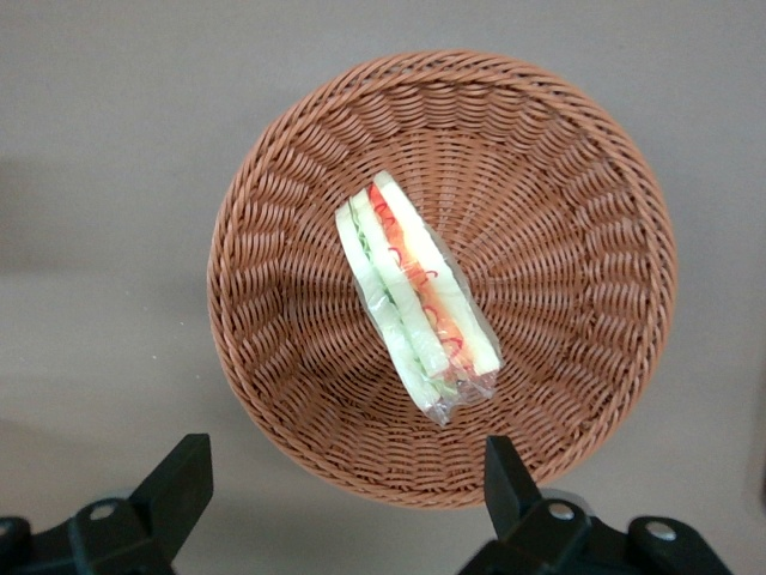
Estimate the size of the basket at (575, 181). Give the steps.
Actual span ≈ 29.0 cm
Edges: (247, 409), (636, 149)
Span in the image = √((636 - 247)² + (409 - 149)²) = 468 px
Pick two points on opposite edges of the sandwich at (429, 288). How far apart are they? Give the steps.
Actual span ≈ 5.4 cm
Edges: (372, 320), (461, 272)
Span in the image = √((461 - 372)² + (320 - 272)²) = 101 px
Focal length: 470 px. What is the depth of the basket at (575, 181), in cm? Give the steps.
Distance = focal length × actual span / span in the image = 470 × 29.0 / 468 = 29.1 cm
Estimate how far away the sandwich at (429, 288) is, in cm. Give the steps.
Distance = focal length × actual span / span in the image = 470 × 5.4 / 101 = 25.1 cm
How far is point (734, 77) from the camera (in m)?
0.32
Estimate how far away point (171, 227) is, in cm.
33.7
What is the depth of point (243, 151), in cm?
32.7
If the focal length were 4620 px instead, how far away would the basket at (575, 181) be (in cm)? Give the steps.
Distance = focal length × actual span / span in the image = 4620 × 29.0 / 468 = 286.3 cm
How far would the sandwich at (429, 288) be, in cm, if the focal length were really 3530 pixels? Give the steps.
Distance = focal length × actual span / span in the image = 3530 × 5.4 / 101 = 188.7 cm
